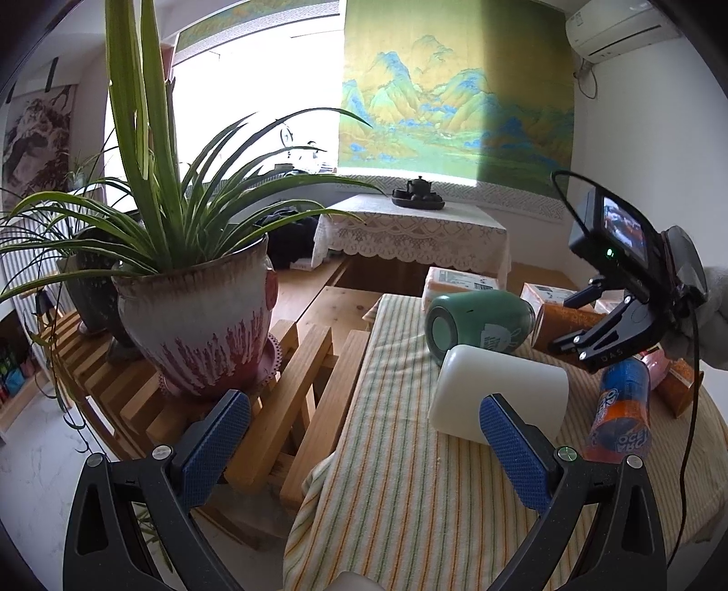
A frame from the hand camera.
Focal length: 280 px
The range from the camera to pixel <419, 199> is 44 in.
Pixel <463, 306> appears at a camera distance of 10 in.
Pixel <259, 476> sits 8 in from the camera.
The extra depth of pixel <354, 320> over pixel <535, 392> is 30 in.
